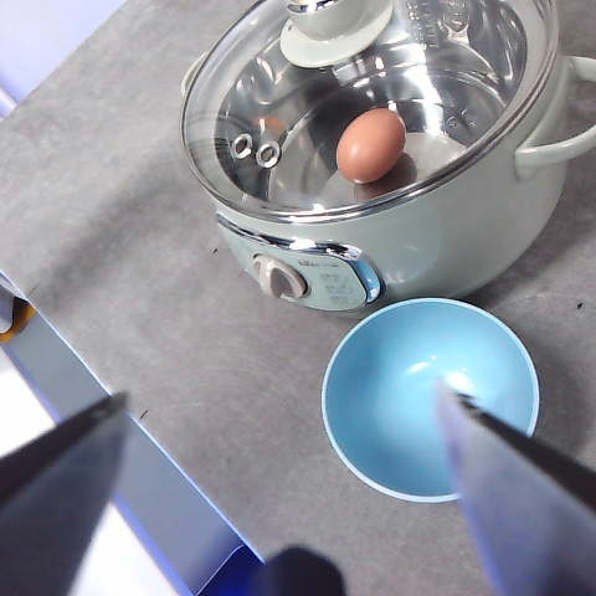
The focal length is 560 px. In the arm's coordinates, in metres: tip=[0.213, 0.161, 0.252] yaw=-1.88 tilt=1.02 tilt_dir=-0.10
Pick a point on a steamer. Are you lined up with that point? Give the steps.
Steamer: pixel (465, 236)
Going straight down, the gripper lands at: (422, 575)
Offset right in the image ≈ 0.058 m
Offset up in the image ≈ 0.158 m
Image right, in the arm's axes = (cos(yaw), sin(yaw)) = (cos(-1.88), sin(-1.88)) = (-0.304, -0.953)
Image up, in the arm's axes = (-sin(yaw), cos(yaw)) = (0.953, -0.304)
Move = offset right · image right + offset up · image up = 0.058 · (-0.304, -0.953) + 0.158 · (0.953, -0.304) = (0.133, -0.103) m
New position = tip + move = (0.213, 0.161) + (0.133, -0.103) = (0.346, 0.058) m
Length of the move = √(0.133² + (-0.103)²) = 0.168 m
Lined up (within 0.02 m)? 0.168 ≥ 0.02, so no
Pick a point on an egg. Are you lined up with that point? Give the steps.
Egg: pixel (369, 145)
Going straight down, the gripper lands at: (422, 575)
Offset right in the image ≈ 0.010 m, ignoring height (the point only appears left of the landing spot because of the viewpoint)
Offset up in the image ≈ 0.253 m
Image right, in the arm's axes = (cos(yaw), sin(yaw)) = (cos(-1.88), sin(-1.88)) = (-0.304, -0.953)
Image up, in the arm's axes = (-sin(yaw), cos(yaw)) = (0.953, -0.304)
Move = offset right · image right + offset up · image up = 0.010 · (-0.304, -0.953) + 0.253 · (0.953, -0.304) = (0.238, -0.086) m
New position = tip + move = (0.213, 0.161) + (0.238, -0.086) = (0.451, 0.075) m
Length of the move = √(0.238² + (-0.086)²) = 0.253 m
Lined up (within 0.02 m)? 0.253 ≥ 0.02, so no
